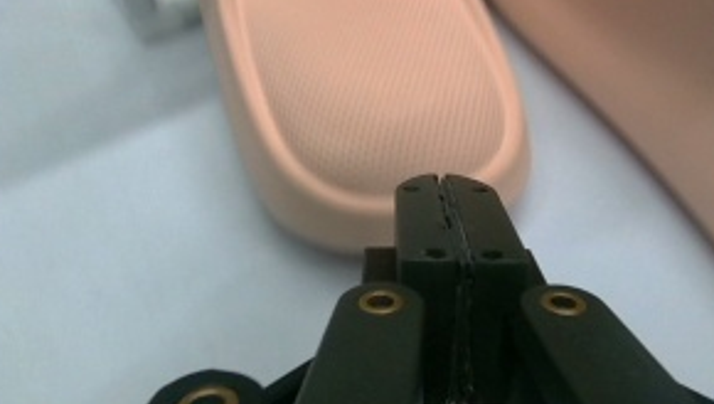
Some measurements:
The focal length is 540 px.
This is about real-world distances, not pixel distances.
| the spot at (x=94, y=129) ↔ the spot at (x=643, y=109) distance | 184 millimeters. |
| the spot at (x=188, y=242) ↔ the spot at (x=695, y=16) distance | 158 millimeters. |
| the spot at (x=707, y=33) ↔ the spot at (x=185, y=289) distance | 161 millimeters. |
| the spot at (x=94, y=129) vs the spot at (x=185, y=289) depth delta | 37 millimeters. |
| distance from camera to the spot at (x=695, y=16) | 138 millimeters. |
